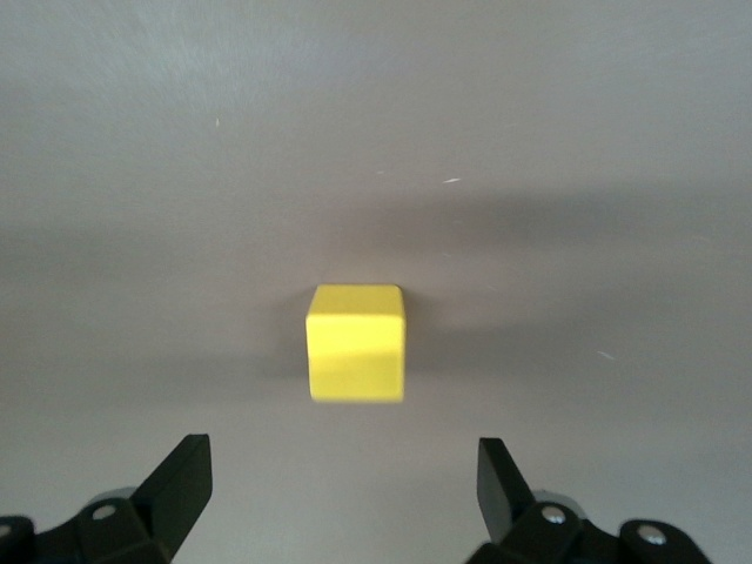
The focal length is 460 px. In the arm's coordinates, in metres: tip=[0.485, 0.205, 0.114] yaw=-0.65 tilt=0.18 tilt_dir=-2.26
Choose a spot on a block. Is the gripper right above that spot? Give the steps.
Block: at (355, 341)
Spot straight below the gripper: (356, 362)
Error right in the picture ≈ 0.000 m
Error up in the picture ≈ 0.011 m
Picture right, in the arm's axes = (cos(yaw), sin(yaw)) = (cos(-0.65), sin(-0.65)) = (0.796, -0.605)
Picture up, in the arm's axes = (-sin(yaw), cos(yaw)) = (0.605, 0.796)
Move = error right · picture right + error up · picture up = 0.000 · (0.796, -0.605) + 0.011 · (0.605, 0.796) = (0.007, 0.009) m
Target = tip + move = (0.485, 0.205) + (0.007, 0.009) = (0.492, 0.214) m
Length of the move = √(0.007² + 0.009²) = 0.011 m
Lined up (within 0.02 m)? 0.011 < 0.02, so yes
